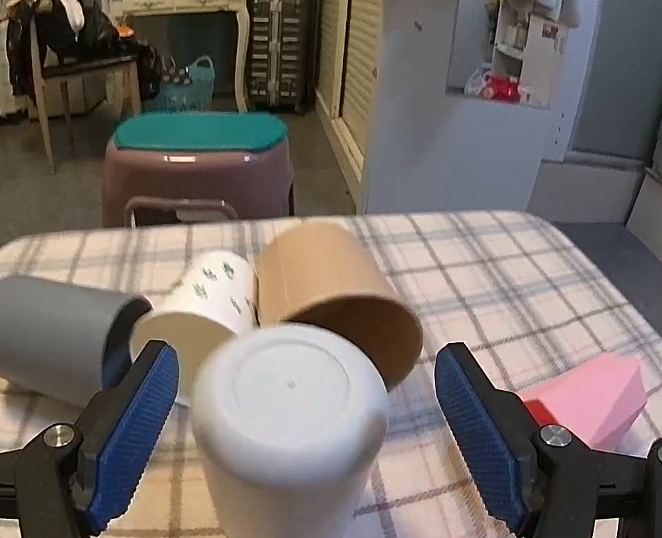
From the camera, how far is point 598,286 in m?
0.365

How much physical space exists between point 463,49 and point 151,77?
1.153 meters

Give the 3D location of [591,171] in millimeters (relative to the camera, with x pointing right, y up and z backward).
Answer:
(986, 346, -1412)

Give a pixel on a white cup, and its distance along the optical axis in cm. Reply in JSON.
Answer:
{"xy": [290, 442], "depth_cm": 12.4}

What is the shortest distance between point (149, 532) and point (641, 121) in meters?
1.870

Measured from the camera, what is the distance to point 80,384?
0.189 metres

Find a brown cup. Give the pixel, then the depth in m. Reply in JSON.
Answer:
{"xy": [333, 292], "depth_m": 0.206}

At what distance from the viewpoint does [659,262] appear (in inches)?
55.01

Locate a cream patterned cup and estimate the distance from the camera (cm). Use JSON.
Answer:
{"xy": [201, 310], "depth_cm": 21.0}

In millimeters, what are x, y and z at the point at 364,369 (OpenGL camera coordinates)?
(12, -35, -148)

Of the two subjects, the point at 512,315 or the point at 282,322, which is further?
the point at 512,315

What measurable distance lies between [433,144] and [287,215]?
658 millimetres

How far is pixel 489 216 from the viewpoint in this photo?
45.3 centimetres

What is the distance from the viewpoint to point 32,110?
2023mm

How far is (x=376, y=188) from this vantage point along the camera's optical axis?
1293mm

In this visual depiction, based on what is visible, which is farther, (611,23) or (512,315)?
(611,23)

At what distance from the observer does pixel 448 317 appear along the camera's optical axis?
32.3cm

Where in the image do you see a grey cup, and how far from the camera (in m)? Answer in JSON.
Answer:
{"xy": [48, 349], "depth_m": 0.190}

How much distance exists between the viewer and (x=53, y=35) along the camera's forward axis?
122.4 cm

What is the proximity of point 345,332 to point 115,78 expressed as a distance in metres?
2.579

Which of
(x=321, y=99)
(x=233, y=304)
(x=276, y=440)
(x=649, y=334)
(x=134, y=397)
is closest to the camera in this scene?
(x=134, y=397)

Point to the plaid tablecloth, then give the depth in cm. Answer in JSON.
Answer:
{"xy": [500, 289], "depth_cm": 35.4}
